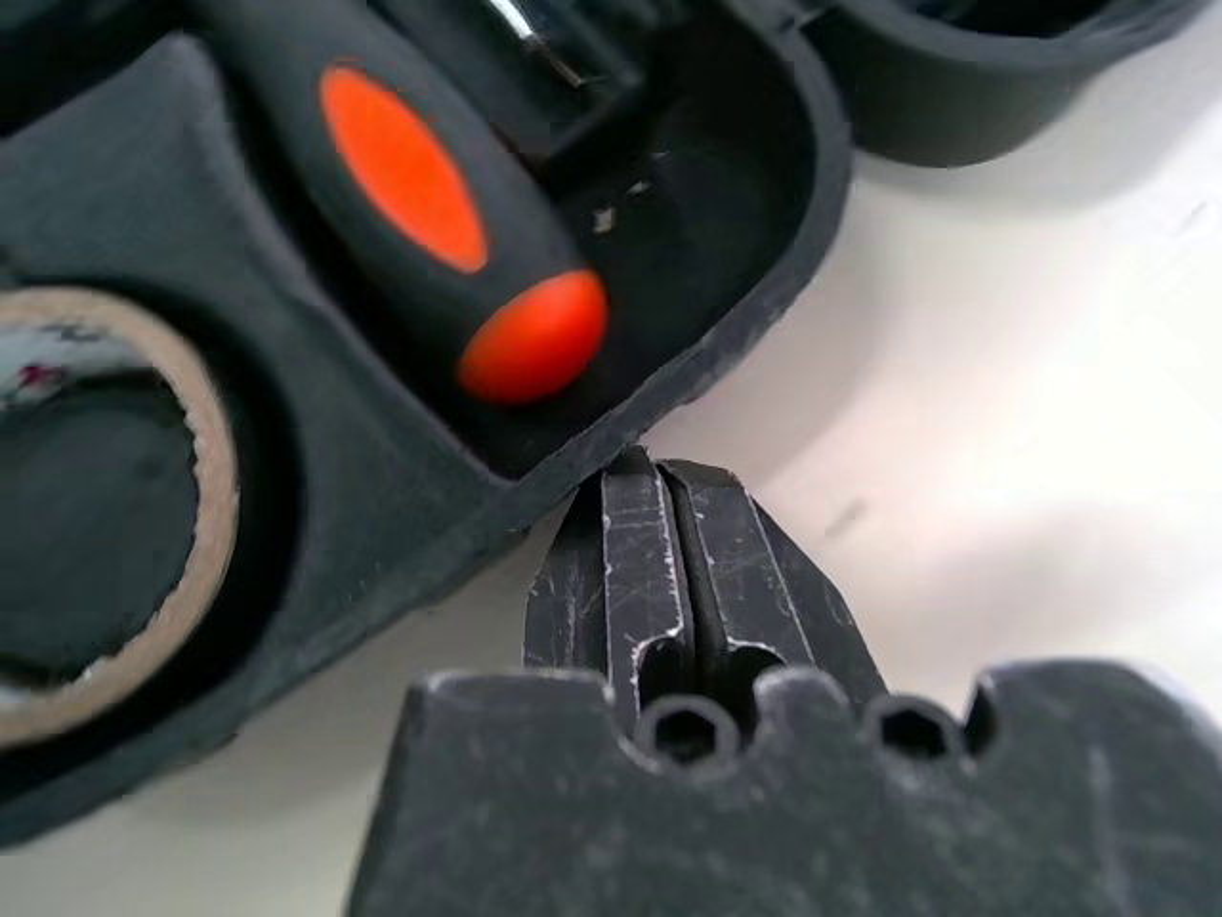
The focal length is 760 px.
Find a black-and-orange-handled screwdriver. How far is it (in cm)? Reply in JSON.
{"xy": [421, 213], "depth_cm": 9.9}
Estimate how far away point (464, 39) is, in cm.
12.0
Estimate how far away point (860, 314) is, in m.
0.116
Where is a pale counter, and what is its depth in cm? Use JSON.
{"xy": [1030, 381], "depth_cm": 11.3}
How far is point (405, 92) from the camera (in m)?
0.102
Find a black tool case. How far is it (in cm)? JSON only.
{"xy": [757, 325], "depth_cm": 8.6}
